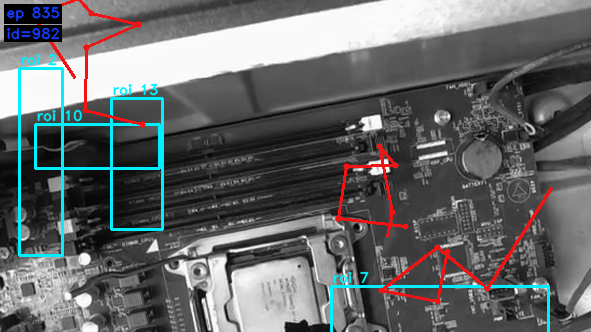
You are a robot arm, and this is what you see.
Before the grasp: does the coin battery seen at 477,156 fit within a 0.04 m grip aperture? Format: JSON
{"answer": true}
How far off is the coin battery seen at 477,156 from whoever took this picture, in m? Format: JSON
{"answer_m": 0.211}
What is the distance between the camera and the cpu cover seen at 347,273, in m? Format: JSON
{"answer_m": 0.209}
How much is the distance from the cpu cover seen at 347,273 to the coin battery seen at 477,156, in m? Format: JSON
{"answer_m": 0.086}
